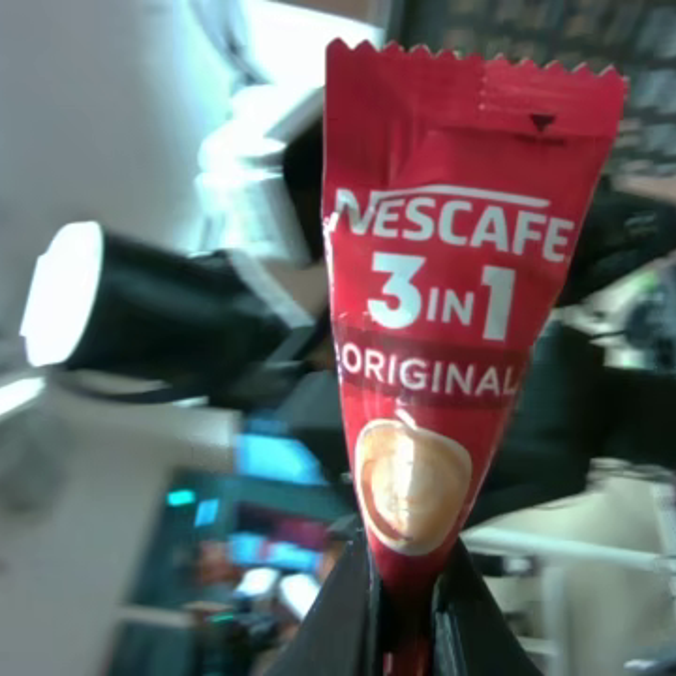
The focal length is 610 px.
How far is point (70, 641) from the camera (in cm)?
299.4
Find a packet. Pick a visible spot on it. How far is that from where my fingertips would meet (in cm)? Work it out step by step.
Where the fingertips would meet: at (406, 559), depth ≈ 9.5 cm
Packet: at (470, 139), depth ≈ 7.0 cm
Ahead = object depth - fingertip depth = 7.0 - 9.5 = -2.5 cm
Right of the fingertips ≈ 0.7 cm
Down from the fingertips ≈ -5.7 cm
Total distance = √(ahead² + right² + down²) = √((-2.5)² + 0.7² + (-5.7)²) = 6.3 cm
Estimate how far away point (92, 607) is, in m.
3.166
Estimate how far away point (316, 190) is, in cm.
17.8
